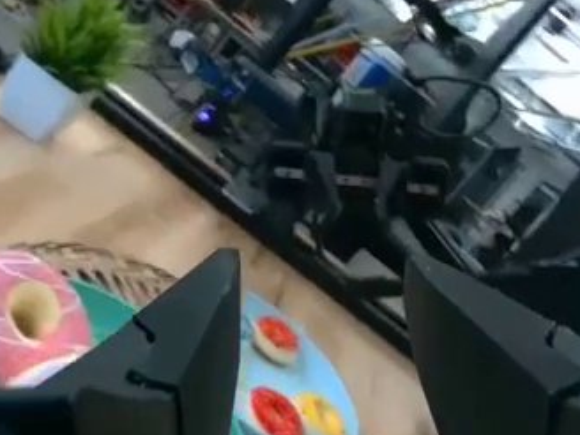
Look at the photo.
- What's the planar correction from the current tool axis to the big donut near (13, 331)? Measure in cm. Reply in plain English.
- The horizontal and vertical correction to target the big donut near (13, 331) is 12.4 cm left and 9.0 cm down.
- Would the hand remain short of the blue plate near (312, 375) following a 50 cm forward move along its axis?
- No.
- If the hand keeps moving straight where it points, how far until the fingertips are level with the big donut near (13, 331)? Measure in cm. Reply in plain English.
- To be level with the big donut near (13, 331), the gripper must still advance 10.9 cm.
